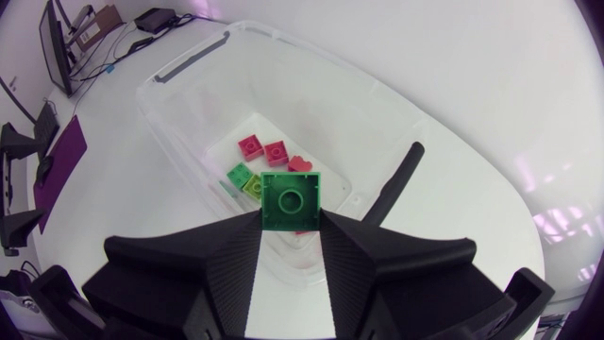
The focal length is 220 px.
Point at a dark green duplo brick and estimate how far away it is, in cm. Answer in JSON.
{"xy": [290, 188], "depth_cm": 10.6}
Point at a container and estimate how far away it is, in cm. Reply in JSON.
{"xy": [255, 83], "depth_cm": 34.2}
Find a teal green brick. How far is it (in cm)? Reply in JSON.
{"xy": [240, 175], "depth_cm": 31.5}
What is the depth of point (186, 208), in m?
0.31
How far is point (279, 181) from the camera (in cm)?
10.8
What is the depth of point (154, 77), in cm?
21.0
